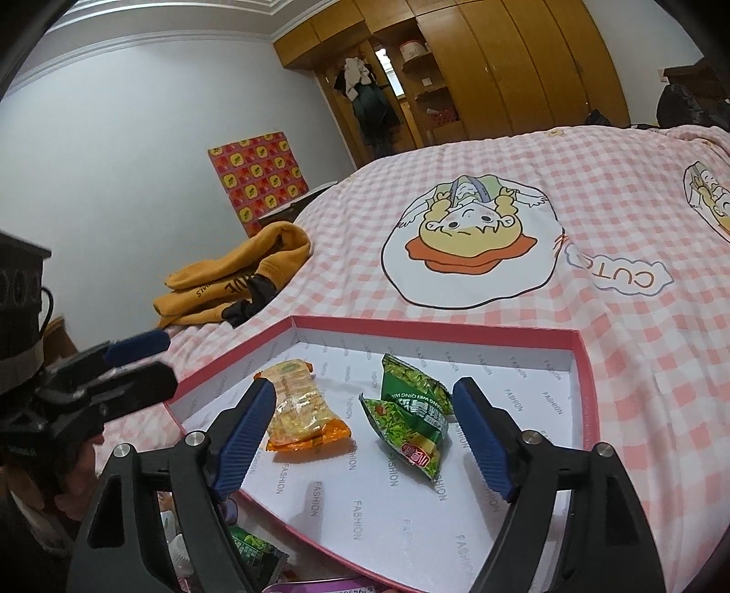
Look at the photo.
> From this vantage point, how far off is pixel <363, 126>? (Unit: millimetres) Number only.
2587
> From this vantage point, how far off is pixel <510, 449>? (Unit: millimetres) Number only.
66
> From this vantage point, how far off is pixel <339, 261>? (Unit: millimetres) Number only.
477
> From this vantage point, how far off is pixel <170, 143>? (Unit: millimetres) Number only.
1320
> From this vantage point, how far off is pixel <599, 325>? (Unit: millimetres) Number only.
162
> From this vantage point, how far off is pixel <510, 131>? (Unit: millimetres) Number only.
1831
